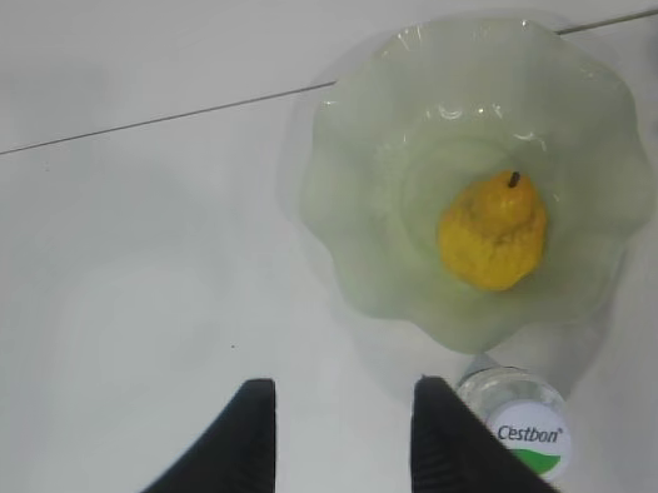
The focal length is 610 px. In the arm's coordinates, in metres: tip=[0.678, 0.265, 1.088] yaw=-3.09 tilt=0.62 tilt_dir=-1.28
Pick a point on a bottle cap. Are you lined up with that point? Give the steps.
Bottle cap: at (528, 434)
Where the gripper would land if lowered straight down: (412, 412)
Gap right in the image ≈ 0.052 m
Gap up in the image ≈ -0.007 m
Image right, in the arm's axes = (cos(yaw), sin(yaw)) = (cos(-3.09), sin(-3.09)) = (-0.999, -0.052)
Image up, in the arm's axes = (-sin(yaw), cos(yaw)) = (0.052, -0.999)
Move = gap right × image right + gap up × image up = 0.052 × (-0.999, -0.052) + (-0.007) × (0.052, -0.999) = (-0.052, 0.004) m
Goal = tip + move = (0.678, 0.265) + (-0.052, 0.004) = (0.626, 0.269) m
Length of the move = √((-0.052)² + 0.004²) = 0.052 m
Lined up (within 0.02 m)? 0.052 ≥ 0.02, so no
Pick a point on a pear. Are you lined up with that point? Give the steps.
Pear: at (493, 232)
Where the gripper would land if lowered straight down: (412, 412)
Gap right in the image ≈ 0.053 m
Gap up in the image ≈ 0.104 m
Image right, in the arm's axes = (cos(yaw), sin(yaw)) = (cos(-3.09), sin(-3.09)) = (-0.999, -0.052)
Image up, in the arm's axes = (-sin(yaw), cos(yaw)) = (0.052, -0.999)
Move = gap right × image right + gap up × image up = 0.053 × (-0.999, -0.052) + 0.104 × (0.052, -0.999) = (-0.048, -0.107) m
Goal = tip + move = (0.678, 0.265) + (-0.048, -0.107) = (0.630, 0.158) m
Length of the move = √((-0.048)² + (-0.107)²) = 0.117 m
Lined up (within 0.02 m)? 0.117 ≥ 0.02, so no
